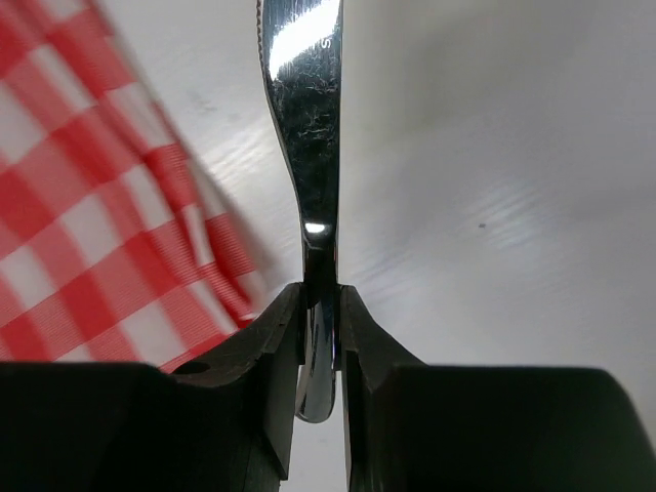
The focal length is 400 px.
* **Euclidean the surface at <313, 211>–the surface at <456, 429>:** 4 inches
* **depth reading for the surface at <25, 211>:** 8 inches
* **depth to the surface at <295, 359>:** 4 inches
* **Euclidean distance the surface at <243, 23> to the surface at <456, 339>:** 8 inches
* **the surface at <158, 321> depth (from camera):** 8 inches
* **true distance the surface at <158, 321> to the surface at <295, 359>:** 5 inches
* **proximity winner the surface at <243, 23> vs the surface at <456, 339>:** the surface at <243, 23>
